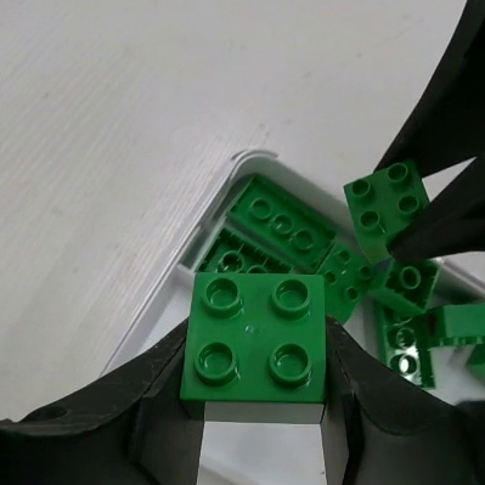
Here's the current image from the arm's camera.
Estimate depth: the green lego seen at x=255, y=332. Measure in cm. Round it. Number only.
11
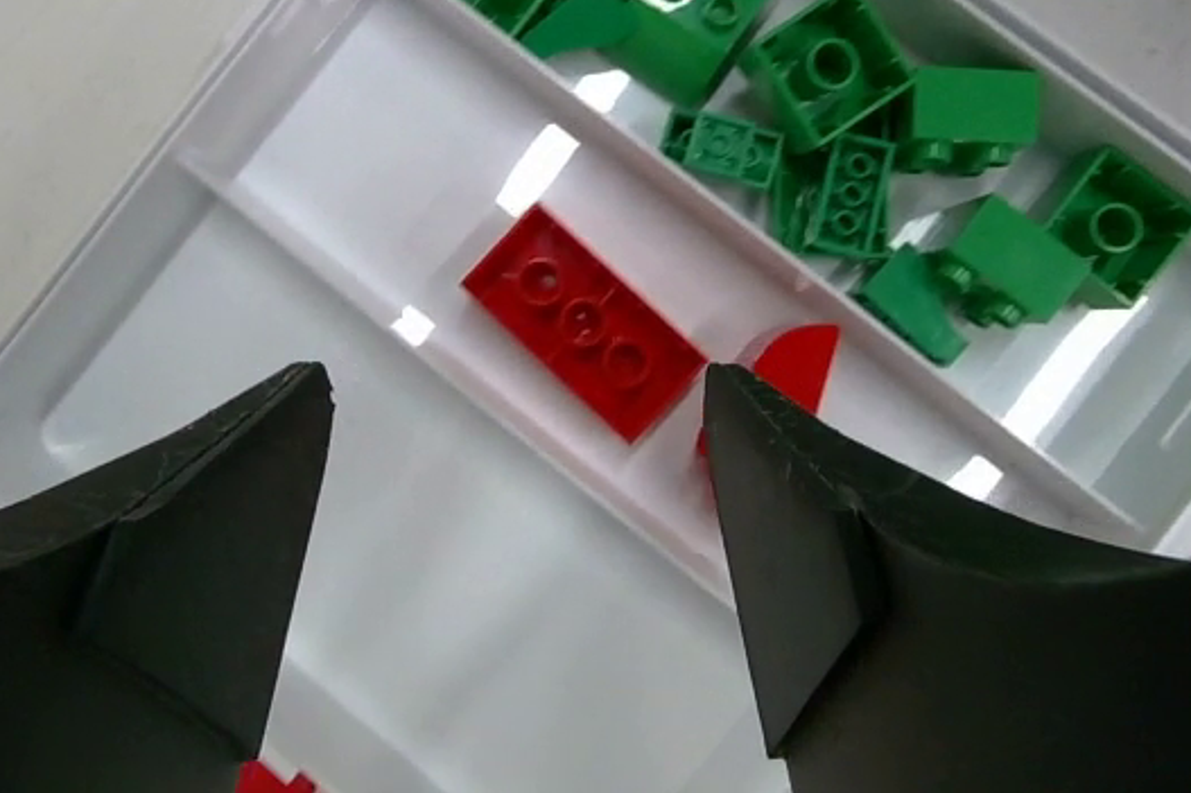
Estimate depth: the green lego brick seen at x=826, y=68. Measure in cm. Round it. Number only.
24
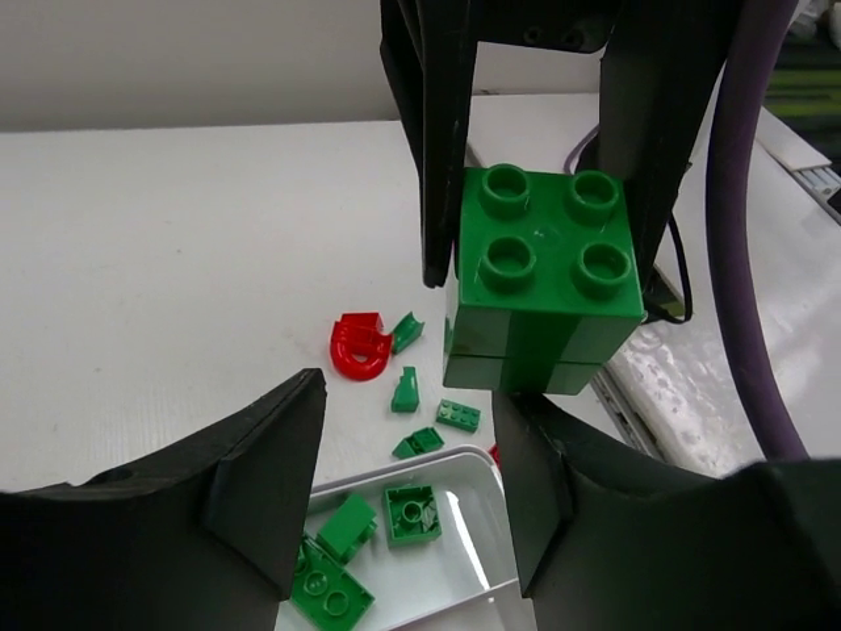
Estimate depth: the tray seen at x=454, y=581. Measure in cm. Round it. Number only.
32
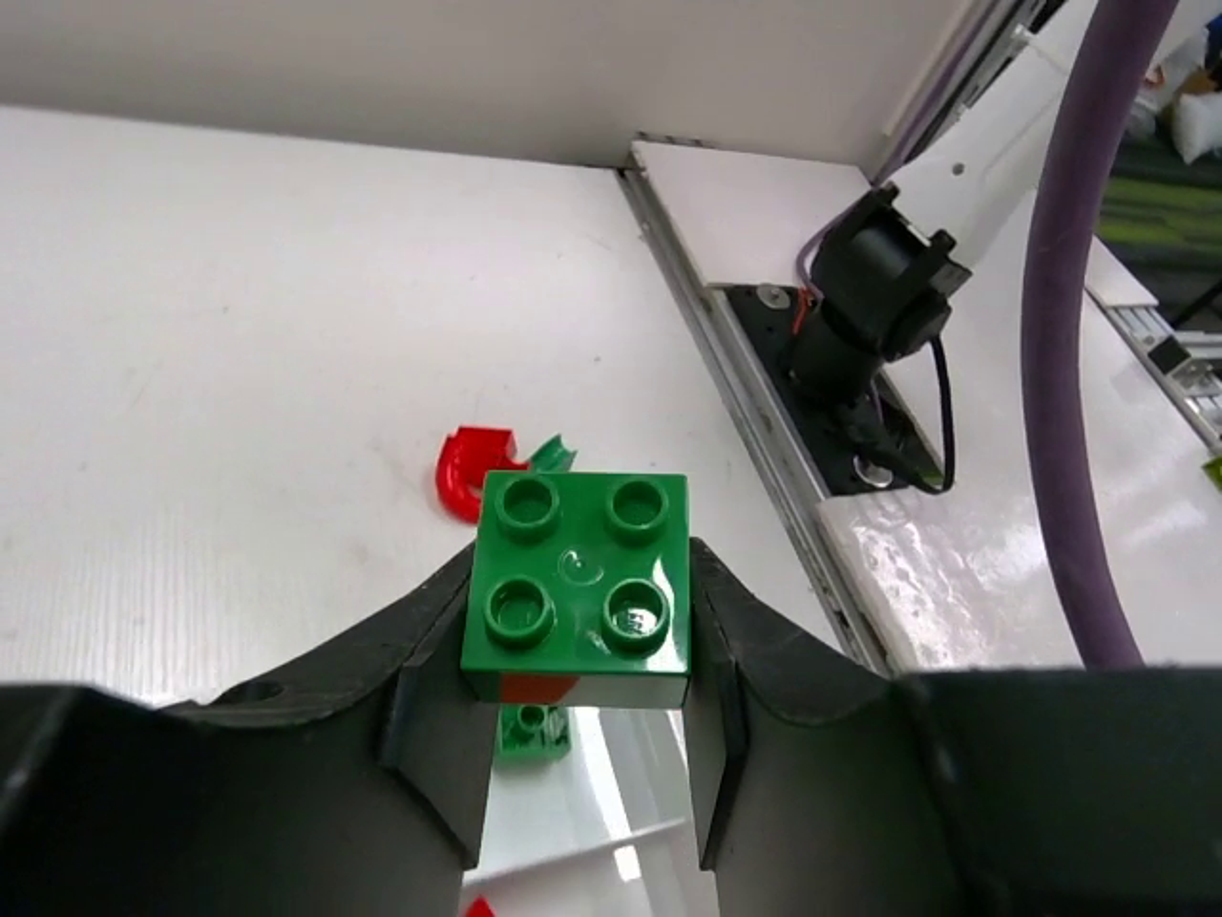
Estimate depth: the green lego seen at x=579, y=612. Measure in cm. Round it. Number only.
11
